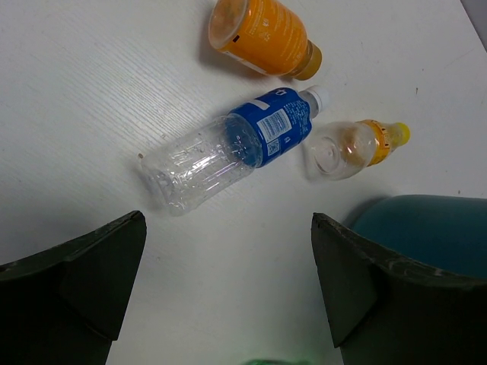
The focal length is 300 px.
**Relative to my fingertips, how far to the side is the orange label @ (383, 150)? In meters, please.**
Right: 0.173 meters

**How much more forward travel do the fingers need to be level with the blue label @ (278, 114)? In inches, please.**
Approx. 5.7 inches

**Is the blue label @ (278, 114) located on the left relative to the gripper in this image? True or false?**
False

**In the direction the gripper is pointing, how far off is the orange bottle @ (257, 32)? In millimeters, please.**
Approx. 180 millimeters

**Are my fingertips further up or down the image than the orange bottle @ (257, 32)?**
Down

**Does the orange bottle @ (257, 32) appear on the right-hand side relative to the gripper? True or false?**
True

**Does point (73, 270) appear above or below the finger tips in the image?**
Below

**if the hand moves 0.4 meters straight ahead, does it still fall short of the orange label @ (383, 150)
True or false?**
False

